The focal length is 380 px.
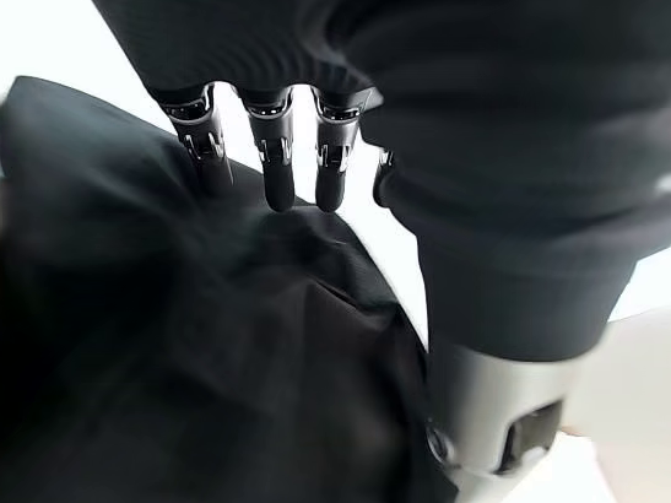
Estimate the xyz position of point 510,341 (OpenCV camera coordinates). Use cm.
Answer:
(3.3, 1.7, 7.2)

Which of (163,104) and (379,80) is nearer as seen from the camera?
(379,80)

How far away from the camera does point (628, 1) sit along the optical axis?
4.2 cm

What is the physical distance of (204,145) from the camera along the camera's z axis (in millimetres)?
144

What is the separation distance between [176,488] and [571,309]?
137mm

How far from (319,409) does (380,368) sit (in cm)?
3.6

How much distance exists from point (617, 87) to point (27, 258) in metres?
0.18

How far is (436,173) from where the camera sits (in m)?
0.06

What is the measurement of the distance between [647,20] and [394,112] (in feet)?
0.10

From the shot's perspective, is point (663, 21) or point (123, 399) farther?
point (123, 399)

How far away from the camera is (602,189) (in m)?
0.06

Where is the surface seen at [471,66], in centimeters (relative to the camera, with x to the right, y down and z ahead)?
(1.7, -2.4, 5.1)

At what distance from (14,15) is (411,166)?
228mm

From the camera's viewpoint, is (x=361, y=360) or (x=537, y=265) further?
(x=361, y=360)

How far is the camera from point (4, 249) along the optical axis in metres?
0.14

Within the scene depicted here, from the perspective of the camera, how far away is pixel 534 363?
0.07 m

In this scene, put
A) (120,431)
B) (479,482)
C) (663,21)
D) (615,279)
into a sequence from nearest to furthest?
(663,21), (615,279), (479,482), (120,431)

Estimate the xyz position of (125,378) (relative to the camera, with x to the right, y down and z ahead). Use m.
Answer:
(-0.080, 0.049, 0.143)

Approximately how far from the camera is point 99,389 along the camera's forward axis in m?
0.14

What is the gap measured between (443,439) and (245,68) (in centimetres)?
9.7

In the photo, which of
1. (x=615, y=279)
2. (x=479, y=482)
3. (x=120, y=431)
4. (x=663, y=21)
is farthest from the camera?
(x=120, y=431)

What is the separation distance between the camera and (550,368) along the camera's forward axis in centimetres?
7.4

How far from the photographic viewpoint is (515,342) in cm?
7.2
